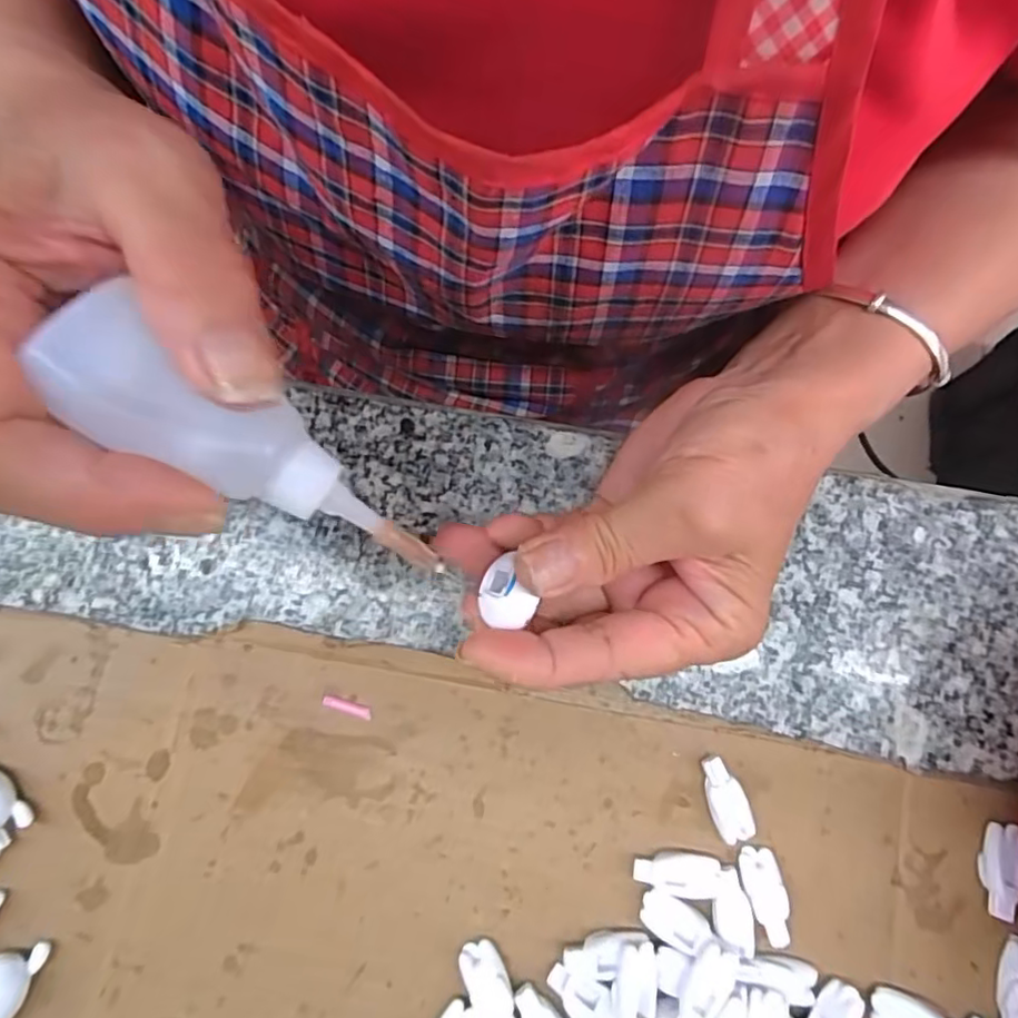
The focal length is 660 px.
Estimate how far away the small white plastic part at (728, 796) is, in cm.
23.1
